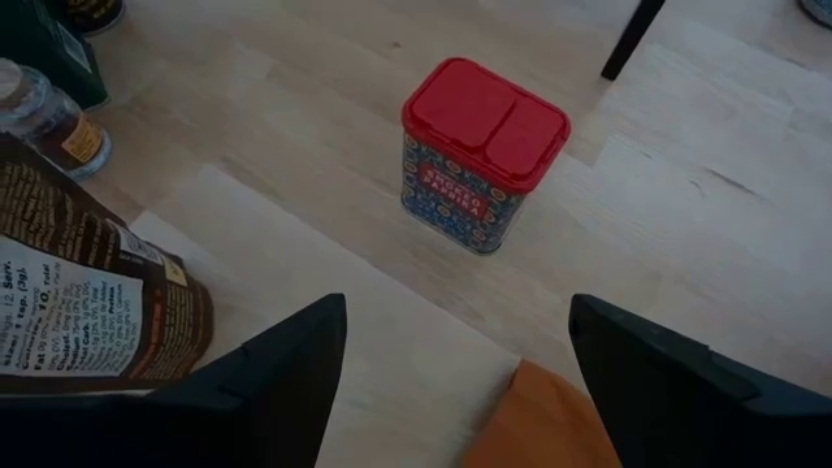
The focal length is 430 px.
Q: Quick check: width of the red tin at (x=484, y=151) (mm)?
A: About 65 mm.
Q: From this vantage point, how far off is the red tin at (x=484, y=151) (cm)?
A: I'd say 17.7 cm.
